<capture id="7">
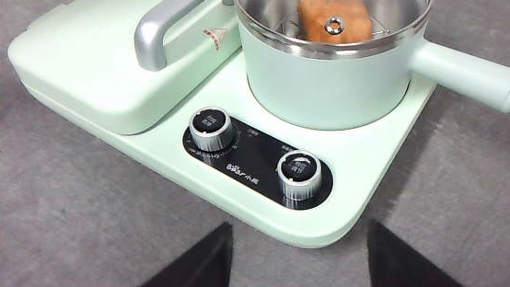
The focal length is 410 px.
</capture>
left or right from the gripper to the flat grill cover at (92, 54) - Left.
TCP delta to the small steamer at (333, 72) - 0.03 metres right, 0.01 metres up, 0.19 metres forward.
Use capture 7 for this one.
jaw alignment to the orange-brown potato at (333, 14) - 0.03 metres right, 0.04 metres up.
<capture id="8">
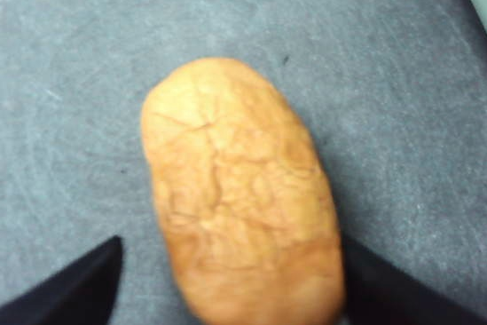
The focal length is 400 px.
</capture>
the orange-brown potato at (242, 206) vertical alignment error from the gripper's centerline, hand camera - 0.02 metres up.
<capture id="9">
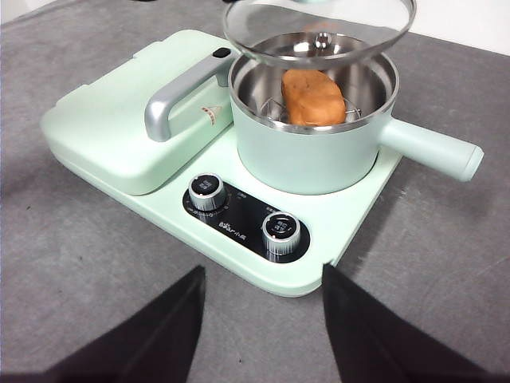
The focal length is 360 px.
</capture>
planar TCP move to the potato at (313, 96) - 0.05 metres right, 0.03 metres up.
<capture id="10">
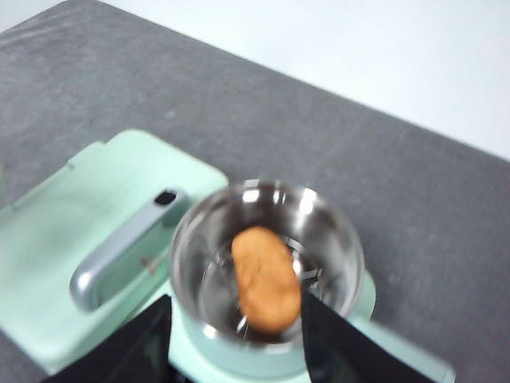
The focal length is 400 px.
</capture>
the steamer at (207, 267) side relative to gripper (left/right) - Left.
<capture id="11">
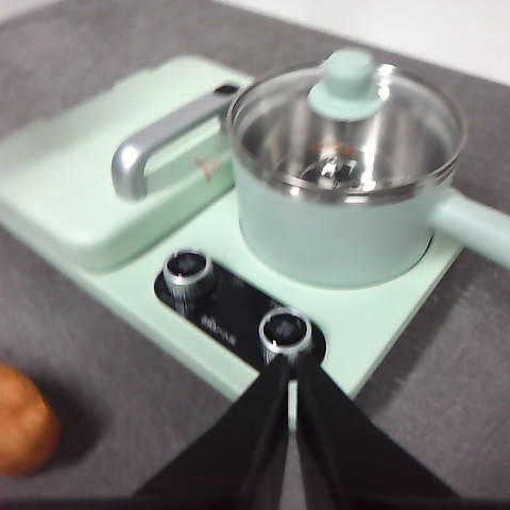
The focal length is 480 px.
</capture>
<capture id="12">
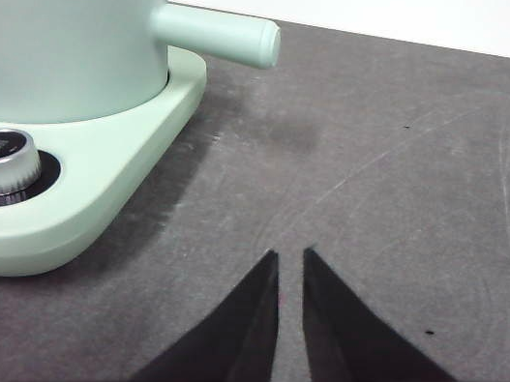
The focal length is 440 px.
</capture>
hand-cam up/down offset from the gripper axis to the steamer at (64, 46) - 0.04 metres up.
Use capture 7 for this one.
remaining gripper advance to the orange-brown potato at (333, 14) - 0.23 metres.
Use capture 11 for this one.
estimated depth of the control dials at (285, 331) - 0.29 metres.
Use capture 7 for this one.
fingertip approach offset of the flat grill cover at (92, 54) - 0.27 metres.
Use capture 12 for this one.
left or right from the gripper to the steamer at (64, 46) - Left.
